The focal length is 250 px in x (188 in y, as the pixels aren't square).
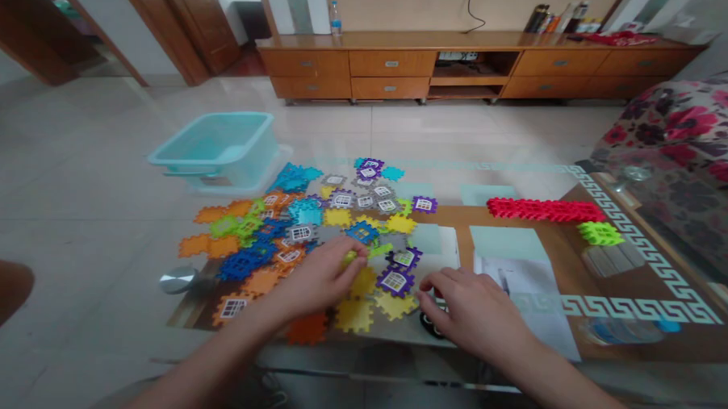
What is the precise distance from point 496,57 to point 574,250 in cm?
180.7

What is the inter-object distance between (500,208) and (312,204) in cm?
38.0

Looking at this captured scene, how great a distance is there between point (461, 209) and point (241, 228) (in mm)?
895

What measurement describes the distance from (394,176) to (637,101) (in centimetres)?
107.8

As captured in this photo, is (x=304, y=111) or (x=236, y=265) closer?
(x=236, y=265)

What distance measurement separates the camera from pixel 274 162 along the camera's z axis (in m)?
0.618

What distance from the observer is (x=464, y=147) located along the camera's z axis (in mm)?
1430

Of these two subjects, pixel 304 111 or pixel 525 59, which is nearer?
pixel 525 59

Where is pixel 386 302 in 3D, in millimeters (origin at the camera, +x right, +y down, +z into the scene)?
(34, 188, 393)

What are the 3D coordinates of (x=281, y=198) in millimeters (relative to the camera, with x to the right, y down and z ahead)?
(-175, -19, 541)

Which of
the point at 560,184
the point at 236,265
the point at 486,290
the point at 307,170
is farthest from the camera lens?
the point at 560,184

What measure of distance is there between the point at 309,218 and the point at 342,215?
6.4cm

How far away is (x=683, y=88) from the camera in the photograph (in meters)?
0.706

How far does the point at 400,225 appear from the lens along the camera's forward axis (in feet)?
1.573

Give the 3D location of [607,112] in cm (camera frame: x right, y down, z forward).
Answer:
(173.7, -86.0, 162.0)

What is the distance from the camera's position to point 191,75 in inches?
77.81

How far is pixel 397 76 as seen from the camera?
4.680 feet

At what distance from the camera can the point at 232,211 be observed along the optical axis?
52.9 cm

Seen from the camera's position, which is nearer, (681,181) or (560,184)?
(681,181)

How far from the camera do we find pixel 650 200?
885 millimetres

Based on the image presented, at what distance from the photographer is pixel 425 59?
1.332 meters

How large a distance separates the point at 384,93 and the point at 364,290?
164.3 centimetres

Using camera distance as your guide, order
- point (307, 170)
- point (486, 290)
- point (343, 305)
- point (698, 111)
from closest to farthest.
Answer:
point (486, 290)
point (343, 305)
point (307, 170)
point (698, 111)
